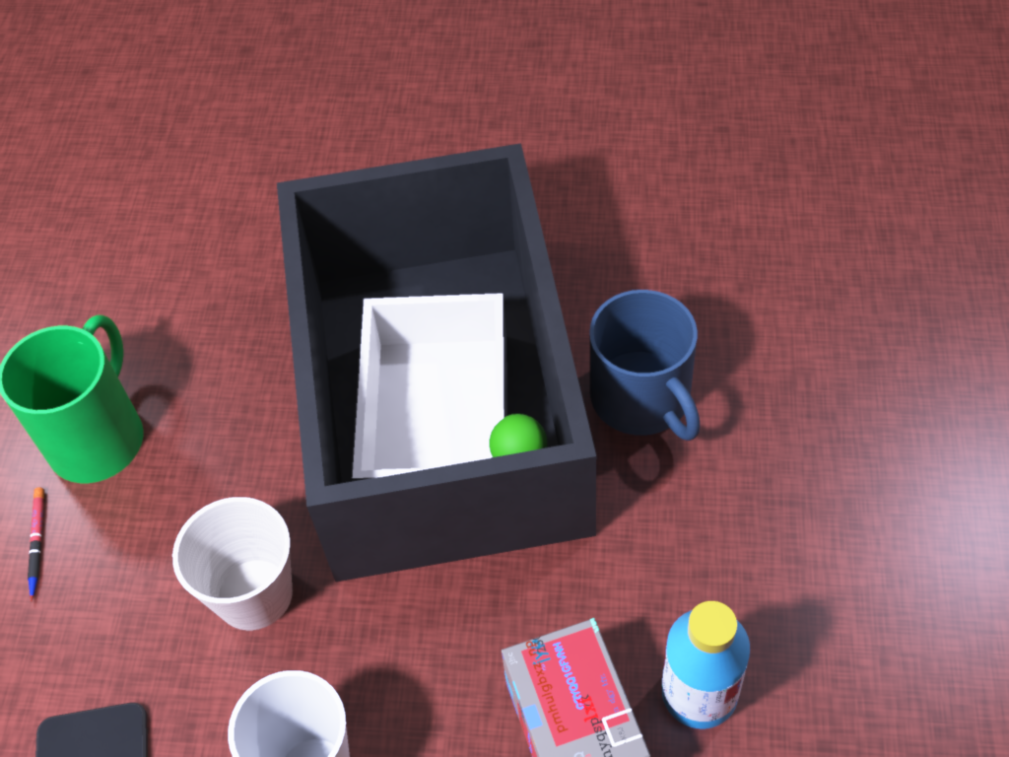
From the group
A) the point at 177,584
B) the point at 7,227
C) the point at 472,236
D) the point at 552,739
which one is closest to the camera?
the point at 552,739

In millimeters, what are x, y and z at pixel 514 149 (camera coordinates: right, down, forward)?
(8, -185, 1065)

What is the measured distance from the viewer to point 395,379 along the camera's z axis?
1084mm

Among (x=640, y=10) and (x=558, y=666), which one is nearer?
(x=558, y=666)

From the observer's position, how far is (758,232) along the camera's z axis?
1.157 meters

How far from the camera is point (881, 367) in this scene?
1.071 meters

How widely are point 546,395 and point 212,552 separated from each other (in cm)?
29.2

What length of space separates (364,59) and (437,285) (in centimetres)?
30.0

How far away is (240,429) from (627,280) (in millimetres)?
350

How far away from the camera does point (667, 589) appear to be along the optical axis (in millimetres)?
973

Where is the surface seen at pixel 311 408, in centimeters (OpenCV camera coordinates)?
(-13.7, 2.1, 93.6)

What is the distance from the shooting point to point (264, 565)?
0.998 meters

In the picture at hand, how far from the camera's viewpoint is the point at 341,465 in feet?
3.426

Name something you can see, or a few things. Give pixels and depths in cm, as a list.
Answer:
- bottle (705, 665): 83.8 cm
- pen (35, 539): 101.7 cm

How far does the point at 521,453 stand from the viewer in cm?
90.5

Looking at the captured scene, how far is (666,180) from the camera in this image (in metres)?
1.196

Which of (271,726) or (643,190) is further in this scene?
(643,190)

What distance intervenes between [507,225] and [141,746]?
0.510m
